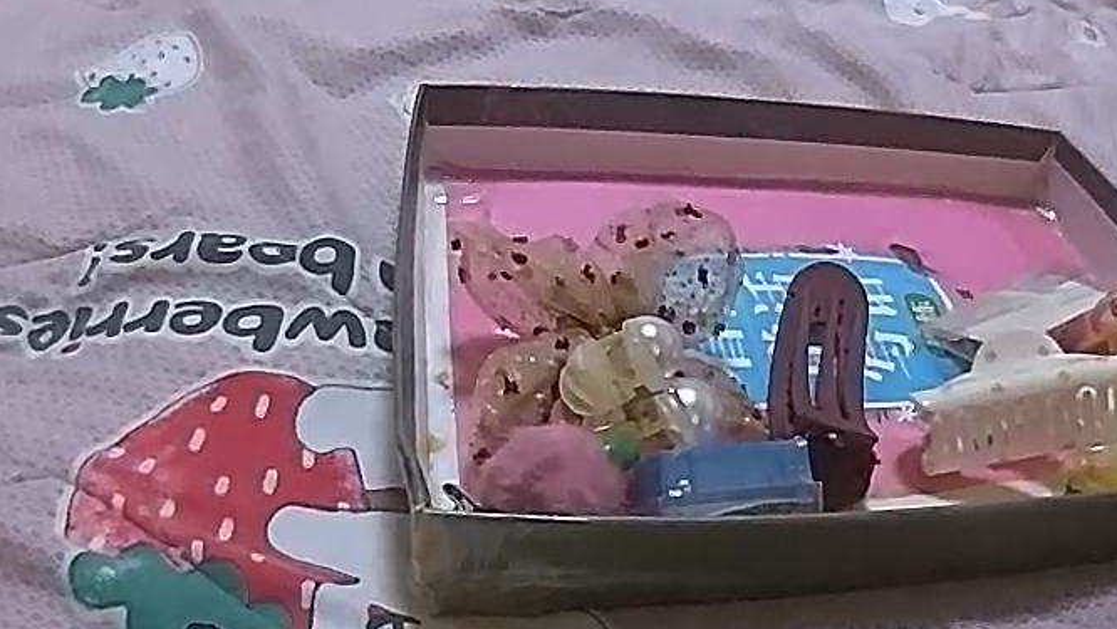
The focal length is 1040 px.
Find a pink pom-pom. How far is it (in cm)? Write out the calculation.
Pixel: (552, 472)
Edges: (470, 466), (616, 466)
Span in pixels = 616 - 470 = 146 px
True span ≈ 3.8 cm
Distance from the camera = focal length · true span / span in pixels = 1040 · 3.8 / 146 = 27.1 cm
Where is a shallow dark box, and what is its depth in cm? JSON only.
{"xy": [837, 551], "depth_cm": 26.1}
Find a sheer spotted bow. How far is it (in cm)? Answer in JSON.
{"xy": [586, 296], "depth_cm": 31.4}
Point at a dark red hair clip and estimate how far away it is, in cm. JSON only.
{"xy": [820, 363], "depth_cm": 34.4}
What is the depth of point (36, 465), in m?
0.260
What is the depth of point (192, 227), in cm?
34.8
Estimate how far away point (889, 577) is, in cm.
27.6
